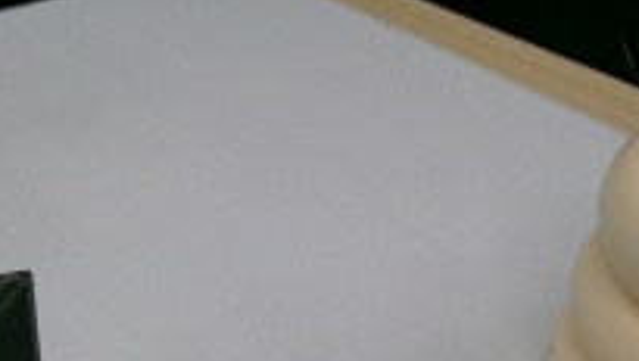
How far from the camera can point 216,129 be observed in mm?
378

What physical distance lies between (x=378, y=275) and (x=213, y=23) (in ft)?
0.923

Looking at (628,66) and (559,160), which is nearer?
(559,160)

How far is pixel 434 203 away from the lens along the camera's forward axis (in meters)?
0.323

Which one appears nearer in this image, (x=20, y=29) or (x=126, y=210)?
(x=126, y=210)

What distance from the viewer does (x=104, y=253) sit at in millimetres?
294

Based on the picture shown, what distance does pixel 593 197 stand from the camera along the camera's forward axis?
1.066ft

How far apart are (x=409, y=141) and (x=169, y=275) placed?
0.152 metres

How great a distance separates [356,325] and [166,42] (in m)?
0.286

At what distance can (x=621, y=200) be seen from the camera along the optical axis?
179 millimetres

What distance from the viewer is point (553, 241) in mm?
299

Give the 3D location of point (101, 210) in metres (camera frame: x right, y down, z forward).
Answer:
(-0.104, 0.014, 0.319)

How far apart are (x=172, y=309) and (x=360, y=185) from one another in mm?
116

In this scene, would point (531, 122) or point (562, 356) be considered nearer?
point (562, 356)

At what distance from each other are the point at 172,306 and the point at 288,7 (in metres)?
0.313

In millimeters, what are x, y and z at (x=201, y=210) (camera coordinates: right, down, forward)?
(-56, 14, 319)

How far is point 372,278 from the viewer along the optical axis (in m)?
0.281

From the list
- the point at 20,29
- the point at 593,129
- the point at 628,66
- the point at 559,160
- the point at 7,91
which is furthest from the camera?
the point at 628,66

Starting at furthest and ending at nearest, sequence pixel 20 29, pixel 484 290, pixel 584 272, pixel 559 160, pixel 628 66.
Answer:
pixel 628 66
pixel 20 29
pixel 559 160
pixel 484 290
pixel 584 272

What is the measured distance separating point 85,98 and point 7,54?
0.090m

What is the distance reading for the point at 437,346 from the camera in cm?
25.0

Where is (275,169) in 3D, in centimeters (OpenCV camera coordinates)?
(-2.2, -0.5, 34.6)

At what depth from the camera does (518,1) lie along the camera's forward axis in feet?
4.582
